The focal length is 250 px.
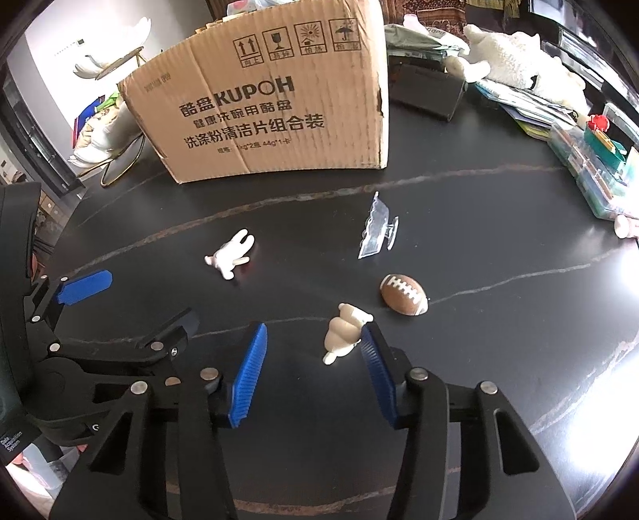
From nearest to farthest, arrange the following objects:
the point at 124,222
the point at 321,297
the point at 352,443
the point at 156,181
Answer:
the point at 352,443 < the point at 321,297 < the point at 124,222 < the point at 156,181

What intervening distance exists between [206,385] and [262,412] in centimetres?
8.0

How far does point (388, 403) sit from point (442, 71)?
0.415 m

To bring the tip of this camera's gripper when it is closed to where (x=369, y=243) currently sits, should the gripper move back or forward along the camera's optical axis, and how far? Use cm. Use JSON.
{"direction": "forward", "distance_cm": 4.0}

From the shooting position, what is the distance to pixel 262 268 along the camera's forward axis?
17.8 centimetres

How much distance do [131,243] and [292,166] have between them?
0.678 ft

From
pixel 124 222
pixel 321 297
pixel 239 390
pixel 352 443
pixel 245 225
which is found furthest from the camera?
pixel 124 222

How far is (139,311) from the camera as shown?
18.1cm

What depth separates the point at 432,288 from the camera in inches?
5.68

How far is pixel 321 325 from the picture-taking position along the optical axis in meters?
0.148

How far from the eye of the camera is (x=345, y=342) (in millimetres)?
125

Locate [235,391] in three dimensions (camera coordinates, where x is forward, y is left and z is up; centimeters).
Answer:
(6.8, 2.5, -4.2)

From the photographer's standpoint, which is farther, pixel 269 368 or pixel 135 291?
pixel 135 291

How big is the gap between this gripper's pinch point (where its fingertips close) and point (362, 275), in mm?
51

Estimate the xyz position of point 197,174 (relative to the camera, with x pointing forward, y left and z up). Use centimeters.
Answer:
(23.8, 12.7, 9.5)

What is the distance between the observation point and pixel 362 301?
0.151 metres

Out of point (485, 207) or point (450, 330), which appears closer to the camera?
point (450, 330)

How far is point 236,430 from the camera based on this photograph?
0.400 feet

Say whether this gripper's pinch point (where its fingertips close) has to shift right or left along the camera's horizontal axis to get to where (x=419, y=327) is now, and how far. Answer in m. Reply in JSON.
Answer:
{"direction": "right", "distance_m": 0.063}

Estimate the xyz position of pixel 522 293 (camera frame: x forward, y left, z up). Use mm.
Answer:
(125, -148, -23)

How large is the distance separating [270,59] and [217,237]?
151 mm

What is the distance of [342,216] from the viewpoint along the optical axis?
0.187 meters

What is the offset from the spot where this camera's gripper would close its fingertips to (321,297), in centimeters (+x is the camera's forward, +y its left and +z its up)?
(2.8, -0.4, 1.3)

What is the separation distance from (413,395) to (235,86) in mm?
212

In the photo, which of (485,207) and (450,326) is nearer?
(450,326)

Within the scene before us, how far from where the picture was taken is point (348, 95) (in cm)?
14.3

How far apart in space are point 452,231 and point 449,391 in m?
0.129
